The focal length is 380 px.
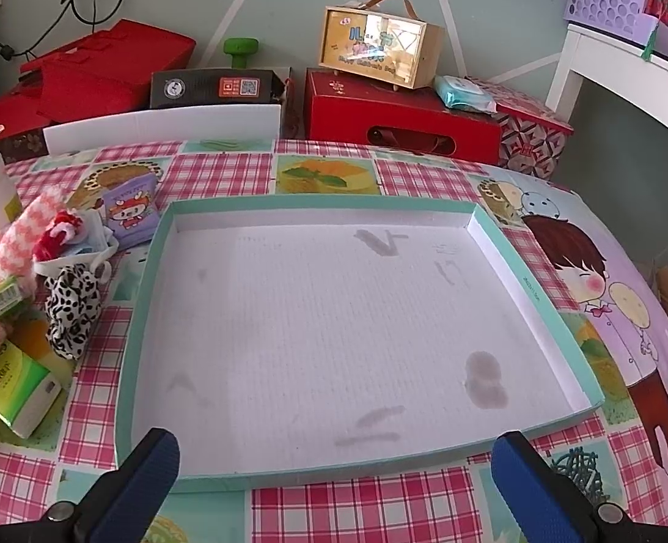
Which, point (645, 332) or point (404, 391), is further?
point (645, 332)

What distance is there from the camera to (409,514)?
16.1 cm

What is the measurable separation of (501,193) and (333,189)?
22.4 cm

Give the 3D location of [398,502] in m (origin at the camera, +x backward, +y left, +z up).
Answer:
(-0.167, -0.034, -0.119)

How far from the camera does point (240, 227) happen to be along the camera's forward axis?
0.322 metres

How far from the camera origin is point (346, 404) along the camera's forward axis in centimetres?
20.7

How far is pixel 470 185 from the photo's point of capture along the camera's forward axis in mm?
447

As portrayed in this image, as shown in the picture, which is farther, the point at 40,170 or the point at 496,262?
the point at 40,170

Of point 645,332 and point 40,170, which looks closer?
point 645,332

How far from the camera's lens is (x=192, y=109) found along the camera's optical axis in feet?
1.578

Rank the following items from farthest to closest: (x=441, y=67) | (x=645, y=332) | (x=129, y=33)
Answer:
(x=441, y=67)
(x=129, y=33)
(x=645, y=332)

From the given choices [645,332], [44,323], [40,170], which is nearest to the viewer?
[44,323]

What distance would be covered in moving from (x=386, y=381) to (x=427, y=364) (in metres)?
0.032

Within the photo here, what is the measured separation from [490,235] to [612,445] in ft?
0.704

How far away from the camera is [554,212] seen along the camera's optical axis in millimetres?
425

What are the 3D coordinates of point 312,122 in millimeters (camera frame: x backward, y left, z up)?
(-542, 32, 228)

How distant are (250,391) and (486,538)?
0.525ft

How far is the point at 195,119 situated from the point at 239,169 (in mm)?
163

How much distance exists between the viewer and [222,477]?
14.6 cm

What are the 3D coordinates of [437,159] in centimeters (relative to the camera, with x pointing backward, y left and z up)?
(-49.3, -14.2, 15.7)

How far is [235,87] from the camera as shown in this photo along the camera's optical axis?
1.597ft

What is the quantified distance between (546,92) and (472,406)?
0.871m

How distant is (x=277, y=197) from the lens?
0.316 meters
